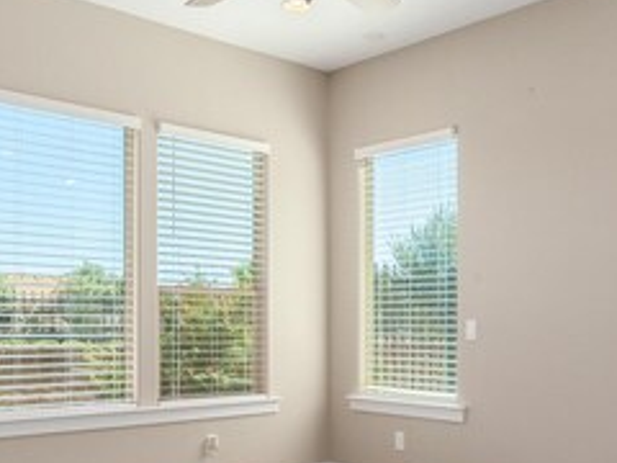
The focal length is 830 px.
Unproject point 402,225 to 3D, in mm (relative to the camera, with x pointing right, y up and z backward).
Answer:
(653, 28, -5749)

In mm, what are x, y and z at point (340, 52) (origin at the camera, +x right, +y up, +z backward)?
(228, 1215, -5875)

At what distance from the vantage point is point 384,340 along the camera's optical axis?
5.80 meters

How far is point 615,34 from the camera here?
4.60 m

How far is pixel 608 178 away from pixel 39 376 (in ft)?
11.0

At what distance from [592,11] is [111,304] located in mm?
3243

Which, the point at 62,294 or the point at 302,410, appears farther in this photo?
the point at 302,410

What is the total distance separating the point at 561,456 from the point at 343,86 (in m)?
3.06

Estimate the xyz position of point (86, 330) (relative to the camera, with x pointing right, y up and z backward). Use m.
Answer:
(-1.31, -0.60, -4.87)

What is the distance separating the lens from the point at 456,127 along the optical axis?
5398 mm

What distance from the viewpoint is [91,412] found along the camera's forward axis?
4.77 m

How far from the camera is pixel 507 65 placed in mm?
5132

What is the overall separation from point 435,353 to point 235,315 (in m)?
1.37

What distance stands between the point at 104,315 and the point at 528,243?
257 centimetres

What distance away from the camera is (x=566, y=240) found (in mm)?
4730

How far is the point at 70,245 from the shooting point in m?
4.86

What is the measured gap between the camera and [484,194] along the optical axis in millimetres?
5190

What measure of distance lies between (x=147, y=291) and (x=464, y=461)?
2.25m

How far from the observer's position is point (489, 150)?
5188 mm

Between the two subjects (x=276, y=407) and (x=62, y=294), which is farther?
(x=276, y=407)
